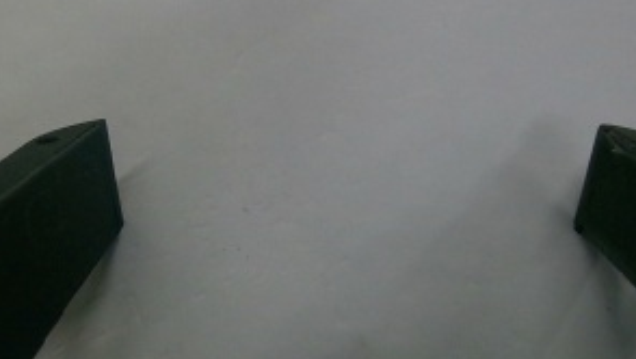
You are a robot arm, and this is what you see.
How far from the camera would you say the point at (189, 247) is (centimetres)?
9.5cm.

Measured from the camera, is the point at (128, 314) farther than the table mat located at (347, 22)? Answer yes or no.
No.

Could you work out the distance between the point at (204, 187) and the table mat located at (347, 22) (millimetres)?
54mm.

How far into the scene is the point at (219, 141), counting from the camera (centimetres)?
10.4cm.

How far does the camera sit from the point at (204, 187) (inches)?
3.9in.

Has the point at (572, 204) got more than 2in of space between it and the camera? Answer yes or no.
Yes.

